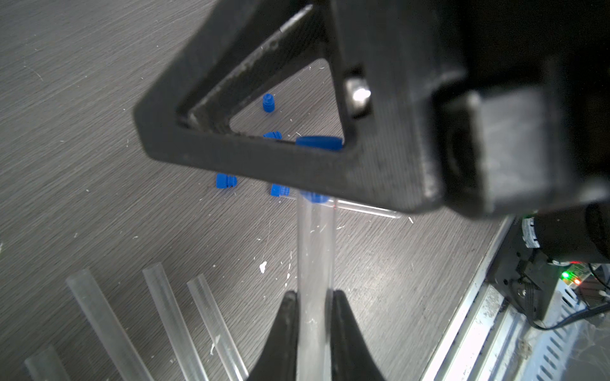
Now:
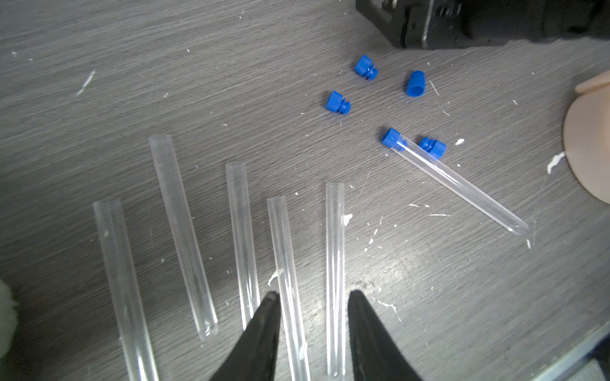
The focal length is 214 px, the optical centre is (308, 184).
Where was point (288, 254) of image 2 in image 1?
[220, 321]
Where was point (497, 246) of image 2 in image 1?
[388, 233]
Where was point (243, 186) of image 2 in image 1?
[166, 280]
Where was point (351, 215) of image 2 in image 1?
[265, 262]
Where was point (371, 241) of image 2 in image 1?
[288, 275]
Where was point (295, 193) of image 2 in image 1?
[213, 266]
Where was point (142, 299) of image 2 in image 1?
out of view
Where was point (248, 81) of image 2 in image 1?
[147, 193]
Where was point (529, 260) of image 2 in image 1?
[416, 232]
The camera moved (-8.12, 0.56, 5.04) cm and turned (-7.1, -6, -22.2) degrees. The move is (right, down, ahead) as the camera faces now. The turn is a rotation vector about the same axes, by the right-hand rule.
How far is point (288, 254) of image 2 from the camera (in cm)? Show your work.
Same point in image 1: (220, 321)
Lens distortion: small, but non-square pixels can throw off triangulation
Estimated depth ≈ 17.8 cm
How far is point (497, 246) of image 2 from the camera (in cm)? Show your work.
Same point in image 1: (388, 233)
Lens distortion: small
With the camera's turn undone = (388, 233) rotated by (7.1, 6, 22.2) degrees = (391, 239)
Shift in x = 391 - 497 = -106 px
Pixels from centre = 391 - 308 = 83 px
Depth = (focal length * move right - pixels from centre * move ahead) / shift = (214 * (-8.12) - 83 * 5.04) / (-106) = (-1737.68 - 418.32) / (-106) = -2156 / (-106) = 20.3 cm
